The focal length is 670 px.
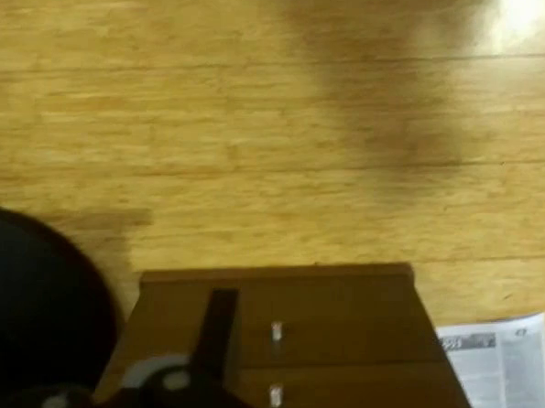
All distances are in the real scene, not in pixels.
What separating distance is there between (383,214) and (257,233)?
172mm

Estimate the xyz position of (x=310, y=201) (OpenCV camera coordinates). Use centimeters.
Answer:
(5.0, -0.2, 89.9)

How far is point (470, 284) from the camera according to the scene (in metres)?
0.94

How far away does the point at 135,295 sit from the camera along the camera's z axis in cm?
94.1

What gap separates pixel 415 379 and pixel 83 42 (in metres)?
0.56

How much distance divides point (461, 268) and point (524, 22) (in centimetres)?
33.1

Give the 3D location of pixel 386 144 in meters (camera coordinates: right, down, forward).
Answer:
(0.149, -0.076, 0.876)

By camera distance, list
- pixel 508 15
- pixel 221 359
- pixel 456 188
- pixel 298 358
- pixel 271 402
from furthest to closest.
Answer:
pixel 456 188 → pixel 508 15 → pixel 298 358 → pixel 271 402 → pixel 221 359

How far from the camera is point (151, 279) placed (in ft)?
2.97

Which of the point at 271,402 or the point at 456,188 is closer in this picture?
the point at 271,402

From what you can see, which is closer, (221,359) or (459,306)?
(221,359)

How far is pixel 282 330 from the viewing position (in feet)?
2.46

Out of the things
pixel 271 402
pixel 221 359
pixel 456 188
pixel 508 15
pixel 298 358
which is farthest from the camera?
pixel 456 188

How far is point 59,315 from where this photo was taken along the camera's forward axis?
0.90 m

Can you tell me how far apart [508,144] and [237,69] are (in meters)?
0.36

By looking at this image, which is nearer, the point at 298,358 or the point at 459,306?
the point at 298,358

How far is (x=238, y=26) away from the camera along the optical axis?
0.83 metres

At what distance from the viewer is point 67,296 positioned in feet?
2.94

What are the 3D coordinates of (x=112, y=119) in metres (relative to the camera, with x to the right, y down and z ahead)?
(-0.203, -0.107, 0.867)

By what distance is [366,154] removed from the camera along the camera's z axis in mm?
880

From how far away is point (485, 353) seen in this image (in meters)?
0.96

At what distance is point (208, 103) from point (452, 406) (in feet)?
1.56

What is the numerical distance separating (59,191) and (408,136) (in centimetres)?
46.3
